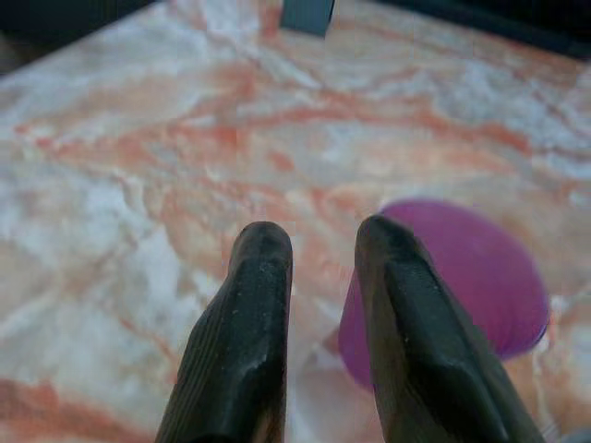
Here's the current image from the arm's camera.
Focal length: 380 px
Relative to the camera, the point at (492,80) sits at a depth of 51.3 cm.
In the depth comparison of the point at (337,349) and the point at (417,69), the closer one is the point at (337,349).
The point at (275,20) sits 52.9 cm from the camera.
